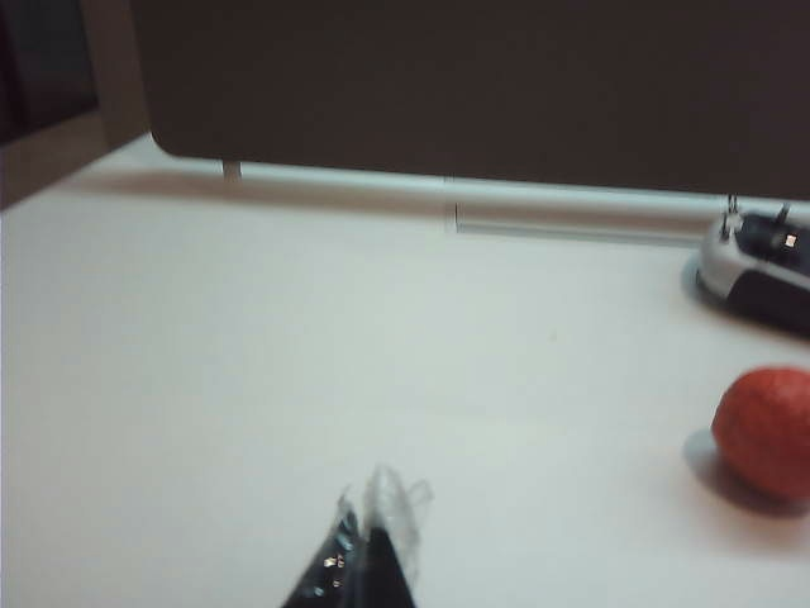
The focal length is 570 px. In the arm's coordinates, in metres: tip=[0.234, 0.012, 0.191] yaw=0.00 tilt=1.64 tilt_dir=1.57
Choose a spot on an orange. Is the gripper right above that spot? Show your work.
Orange: pixel (766, 431)
Spot straight below the gripper: below the image
Error right in the image ≈ 0.204 m
Error up in the image ≈ 0.189 m
Image right, in the arm's axes = (cos(yaw), sin(yaw)) = (cos(0.00), sin(0.00)) = (1.000, 0.000)
Image up, in the arm's axes = (-sin(yaw), cos(yaw)) = (0.000, 1.000)
Move = error right × image right + error up × image up = 0.204 × (1.000, 0.000) + 0.189 × (0.000, 1.000) = (0.204, 0.189) m
New position = tip + move = (0.234, 0.012) + (0.204, 0.189) = (0.438, 0.201) m
Distance to move = √(0.204² + 0.189²) = 0.278 m
Lined up (within 0.02 m)? 0.278 ≥ 0.02, so no
